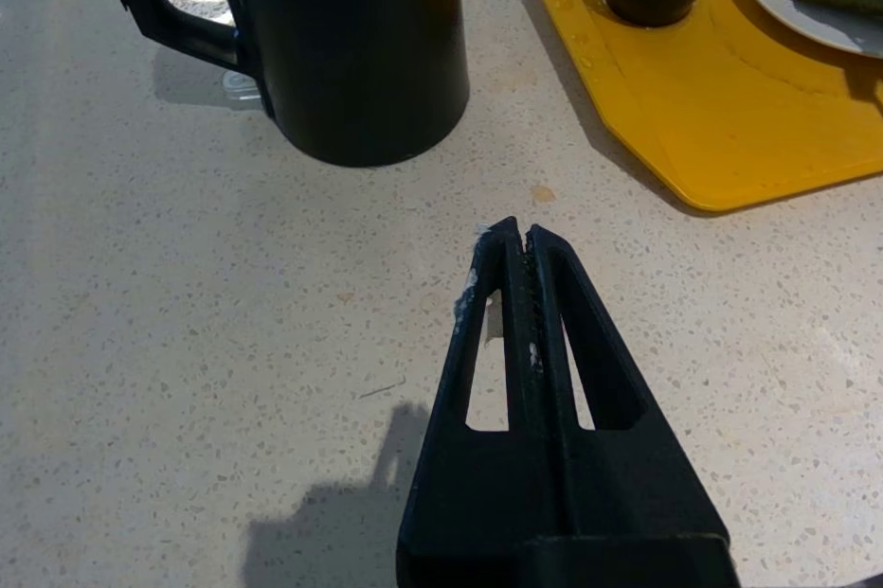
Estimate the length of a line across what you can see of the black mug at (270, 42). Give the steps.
Actual span ≈ 17.5 cm
Edges: (160, 42), (463, 42)
Span in the image = 463 - 160 = 303 px
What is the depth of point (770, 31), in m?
0.450
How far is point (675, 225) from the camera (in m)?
0.370
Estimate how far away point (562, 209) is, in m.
0.377
